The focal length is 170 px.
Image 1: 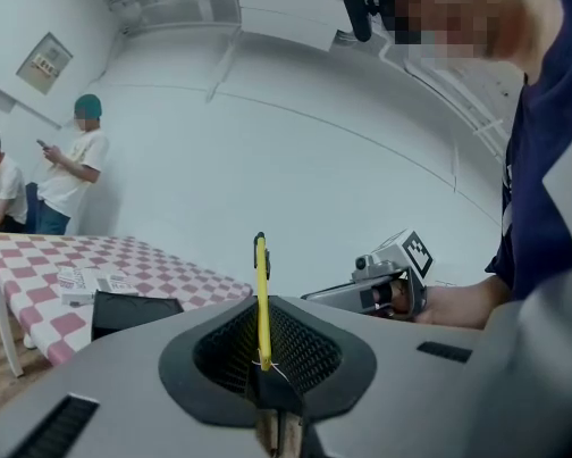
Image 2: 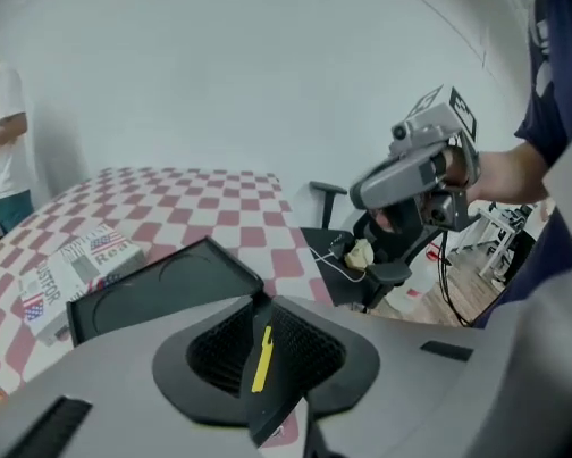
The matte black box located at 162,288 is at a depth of 20 cm.
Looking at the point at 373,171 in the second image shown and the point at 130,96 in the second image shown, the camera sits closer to the point at 373,171 in the second image shown.
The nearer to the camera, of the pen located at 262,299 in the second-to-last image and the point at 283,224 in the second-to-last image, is the pen located at 262,299 in the second-to-last image.
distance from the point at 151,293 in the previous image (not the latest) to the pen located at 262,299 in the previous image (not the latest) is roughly 69 cm
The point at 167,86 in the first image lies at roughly 105 cm from the camera.
